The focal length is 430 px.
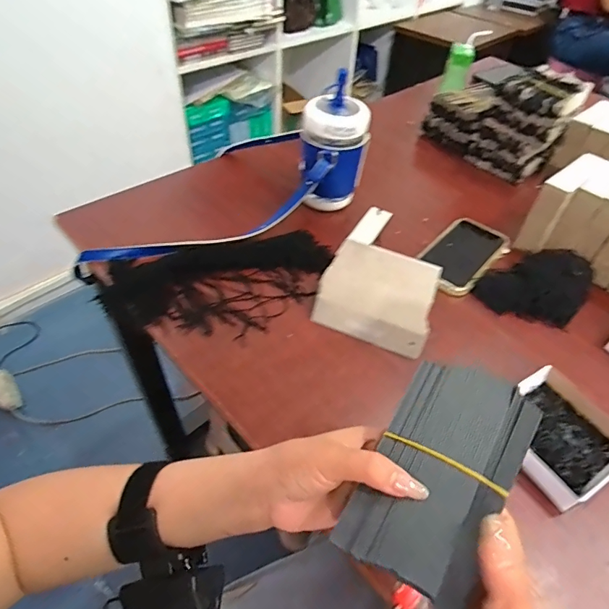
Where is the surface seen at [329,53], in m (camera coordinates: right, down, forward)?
(0.107, -1.078, 1.851)

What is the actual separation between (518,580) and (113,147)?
1.752 m

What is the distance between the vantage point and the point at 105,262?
549 mm

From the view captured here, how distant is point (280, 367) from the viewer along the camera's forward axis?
0.469m

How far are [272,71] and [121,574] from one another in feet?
5.561

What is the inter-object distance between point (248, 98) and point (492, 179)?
3.992ft

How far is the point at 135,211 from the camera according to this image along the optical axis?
65.3 cm

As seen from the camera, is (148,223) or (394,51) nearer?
(148,223)

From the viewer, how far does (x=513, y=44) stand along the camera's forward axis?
1910 mm

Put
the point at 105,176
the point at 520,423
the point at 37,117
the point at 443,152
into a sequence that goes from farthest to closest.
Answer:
1. the point at 105,176
2. the point at 37,117
3. the point at 443,152
4. the point at 520,423

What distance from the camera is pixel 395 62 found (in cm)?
220.1

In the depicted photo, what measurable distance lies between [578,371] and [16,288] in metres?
1.588

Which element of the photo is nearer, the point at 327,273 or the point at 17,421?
the point at 327,273

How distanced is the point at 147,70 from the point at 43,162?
0.452 metres

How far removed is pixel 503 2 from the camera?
2.276 m

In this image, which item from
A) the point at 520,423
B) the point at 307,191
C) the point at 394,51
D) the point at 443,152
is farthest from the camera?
the point at 394,51

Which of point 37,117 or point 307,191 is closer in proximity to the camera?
point 307,191

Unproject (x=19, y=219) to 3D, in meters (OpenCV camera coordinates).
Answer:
(-0.877, -0.261, 1.326)

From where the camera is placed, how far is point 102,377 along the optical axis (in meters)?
1.313

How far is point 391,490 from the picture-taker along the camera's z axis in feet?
0.773

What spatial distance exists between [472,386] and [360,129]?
42.1cm

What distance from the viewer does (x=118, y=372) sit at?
4.332ft

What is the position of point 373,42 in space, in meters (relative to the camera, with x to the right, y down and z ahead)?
(0.340, -1.290, 2.123)
